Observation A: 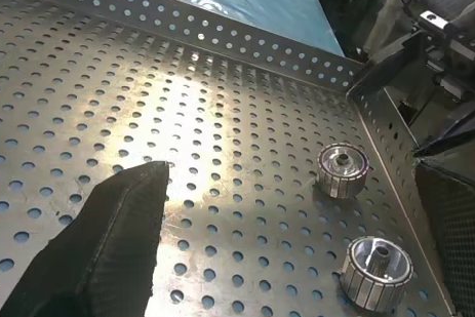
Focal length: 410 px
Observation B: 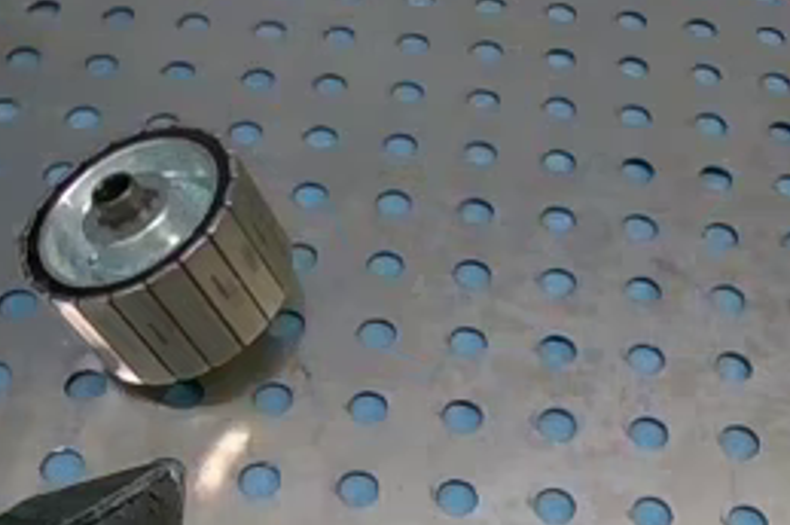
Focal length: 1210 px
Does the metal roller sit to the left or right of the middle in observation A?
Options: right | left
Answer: right
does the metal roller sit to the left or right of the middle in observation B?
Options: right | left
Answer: left
